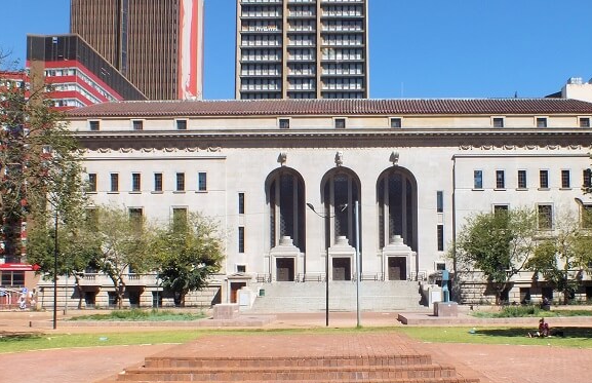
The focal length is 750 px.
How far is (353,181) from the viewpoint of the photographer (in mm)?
76417

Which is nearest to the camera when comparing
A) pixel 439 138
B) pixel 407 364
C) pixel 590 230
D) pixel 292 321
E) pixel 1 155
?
pixel 407 364

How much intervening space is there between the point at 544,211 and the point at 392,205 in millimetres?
15390

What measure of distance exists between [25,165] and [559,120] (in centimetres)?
5471

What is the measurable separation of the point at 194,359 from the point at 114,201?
5917cm

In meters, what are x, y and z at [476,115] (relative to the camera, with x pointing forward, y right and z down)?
(72.92, 17.78, -7.49)

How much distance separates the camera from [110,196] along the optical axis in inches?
2926

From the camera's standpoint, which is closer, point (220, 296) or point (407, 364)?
point (407, 364)

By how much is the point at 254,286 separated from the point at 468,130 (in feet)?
83.5

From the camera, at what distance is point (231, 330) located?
38168 millimetres

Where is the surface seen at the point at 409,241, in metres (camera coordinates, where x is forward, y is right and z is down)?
(76.05, 11.64, 5.14)

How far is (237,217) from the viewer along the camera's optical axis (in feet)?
243

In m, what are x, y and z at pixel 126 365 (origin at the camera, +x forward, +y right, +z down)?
(21.87, -4.84, 4.98)

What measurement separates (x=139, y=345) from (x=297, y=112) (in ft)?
162

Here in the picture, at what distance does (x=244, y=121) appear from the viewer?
75348mm

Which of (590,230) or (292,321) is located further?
(590,230)

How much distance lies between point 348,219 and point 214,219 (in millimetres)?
14004

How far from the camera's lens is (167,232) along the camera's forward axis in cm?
6231

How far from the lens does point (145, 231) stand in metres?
62.2

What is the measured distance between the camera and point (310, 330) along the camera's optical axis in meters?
36.4

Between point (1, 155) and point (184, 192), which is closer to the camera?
point (1, 155)

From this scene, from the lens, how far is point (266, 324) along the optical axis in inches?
1657

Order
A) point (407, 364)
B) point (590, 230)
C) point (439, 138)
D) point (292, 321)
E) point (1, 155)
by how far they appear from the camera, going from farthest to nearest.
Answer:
point (439, 138) > point (590, 230) > point (292, 321) > point (1, 155) > point (407, 364)
